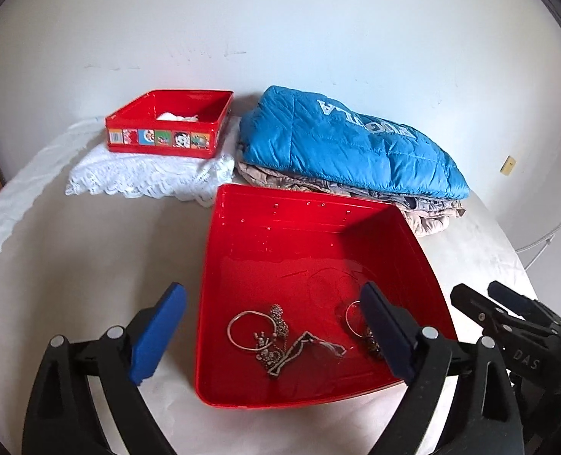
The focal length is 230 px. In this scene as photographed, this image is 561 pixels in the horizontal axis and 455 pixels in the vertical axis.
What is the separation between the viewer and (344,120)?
0.391 meters

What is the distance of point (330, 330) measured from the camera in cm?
23.7

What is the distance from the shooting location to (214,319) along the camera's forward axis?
0.722ft

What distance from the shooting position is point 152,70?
0.445m

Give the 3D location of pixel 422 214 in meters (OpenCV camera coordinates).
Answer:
(0.278, -0.024, 0.398)

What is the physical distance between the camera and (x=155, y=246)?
263 mm

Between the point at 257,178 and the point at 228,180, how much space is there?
0.160 ft

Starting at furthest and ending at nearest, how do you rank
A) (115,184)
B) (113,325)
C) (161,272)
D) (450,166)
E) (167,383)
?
(450,166)
(115,184)
(161,272)
(113,325)
(167,383)

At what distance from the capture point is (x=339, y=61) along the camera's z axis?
1.522 feet

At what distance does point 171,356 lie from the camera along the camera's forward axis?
0.593ft

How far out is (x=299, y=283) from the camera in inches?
10.81

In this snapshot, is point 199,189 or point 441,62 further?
point 441,62

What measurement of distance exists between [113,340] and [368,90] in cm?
67.5

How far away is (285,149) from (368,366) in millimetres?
312

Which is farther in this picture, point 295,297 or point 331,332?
point 295,297

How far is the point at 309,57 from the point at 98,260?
597 mm

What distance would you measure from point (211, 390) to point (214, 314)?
0.081 m

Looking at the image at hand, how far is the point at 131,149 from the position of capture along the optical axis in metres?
0.357

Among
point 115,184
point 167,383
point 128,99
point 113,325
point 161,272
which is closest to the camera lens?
point 167,383

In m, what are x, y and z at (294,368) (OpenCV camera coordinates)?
(0.014, 0.138, 0.200)

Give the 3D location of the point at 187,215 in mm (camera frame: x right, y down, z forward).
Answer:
(-130, -17, 311)

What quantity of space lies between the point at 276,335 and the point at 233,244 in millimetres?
127

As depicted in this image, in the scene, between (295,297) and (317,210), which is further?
(317,210)
